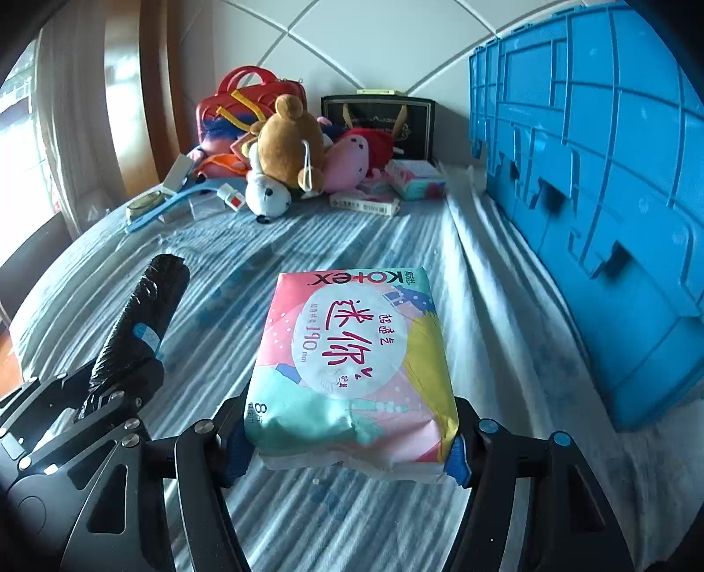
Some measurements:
point 180,147 distance to camera (centimeters):
73.8
camera range to point 245,213 (centimeters):
39.5
point 180,147–point 292,232 distance (centimeters):
82.3
proximity winner point 187,378 vs point 462,105:
point 187,378
foreground pick, point 147,298 vs point 363,389:
point 363,389
camera range to point 292,232 (centimeters):
33.6
